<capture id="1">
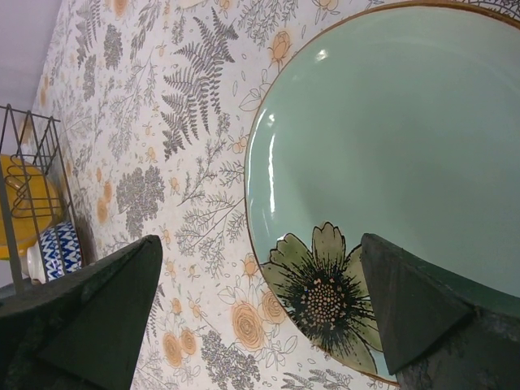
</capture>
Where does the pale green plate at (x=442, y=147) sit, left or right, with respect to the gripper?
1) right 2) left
1

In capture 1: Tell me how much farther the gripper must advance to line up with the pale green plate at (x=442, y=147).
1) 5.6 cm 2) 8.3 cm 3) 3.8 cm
1

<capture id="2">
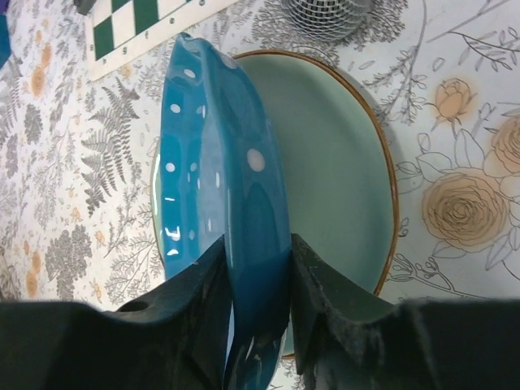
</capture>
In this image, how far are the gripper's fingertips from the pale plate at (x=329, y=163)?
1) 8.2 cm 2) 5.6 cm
1

